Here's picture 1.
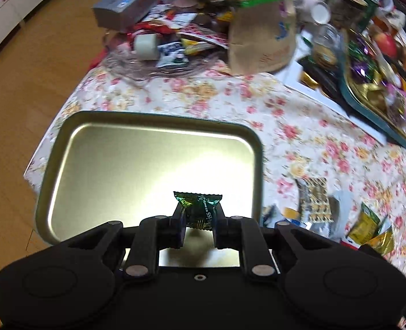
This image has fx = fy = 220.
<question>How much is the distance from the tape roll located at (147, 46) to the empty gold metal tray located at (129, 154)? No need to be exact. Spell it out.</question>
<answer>eighteen centimetres</answer>
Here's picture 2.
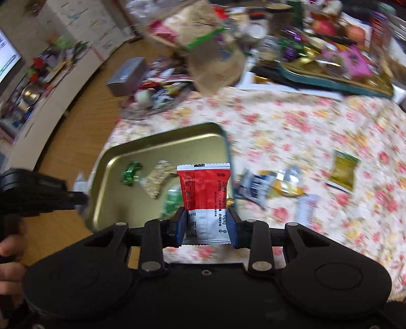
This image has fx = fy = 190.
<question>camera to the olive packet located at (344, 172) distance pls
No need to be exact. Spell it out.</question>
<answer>twenty-five centimetres</answer>
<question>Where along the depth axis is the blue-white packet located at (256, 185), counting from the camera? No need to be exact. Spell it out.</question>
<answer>twenty-eight centimetres</answer>
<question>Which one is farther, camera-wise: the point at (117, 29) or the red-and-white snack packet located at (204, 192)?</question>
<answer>the point at (117, 29)</answer>
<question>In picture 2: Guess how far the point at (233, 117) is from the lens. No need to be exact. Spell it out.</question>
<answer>thirty-eight centimetres</answer>
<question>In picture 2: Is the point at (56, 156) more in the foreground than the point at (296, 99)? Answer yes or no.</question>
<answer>no</answer>
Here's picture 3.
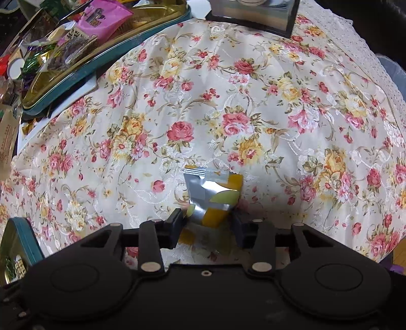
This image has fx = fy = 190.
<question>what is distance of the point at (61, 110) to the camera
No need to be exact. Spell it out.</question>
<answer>twenty-one centimetres</answer>
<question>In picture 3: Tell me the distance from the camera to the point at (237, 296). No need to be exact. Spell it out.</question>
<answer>four centimetres</answer>
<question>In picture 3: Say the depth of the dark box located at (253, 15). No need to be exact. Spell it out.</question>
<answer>nineteen centimetres</answer>
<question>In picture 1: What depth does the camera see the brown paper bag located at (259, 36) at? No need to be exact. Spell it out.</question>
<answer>twenty-nine centimetres</answer>
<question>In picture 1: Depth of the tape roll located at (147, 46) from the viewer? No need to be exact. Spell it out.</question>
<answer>thirty centimetres</answer>
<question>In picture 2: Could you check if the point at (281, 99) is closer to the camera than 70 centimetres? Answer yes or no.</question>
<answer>yes</answer>
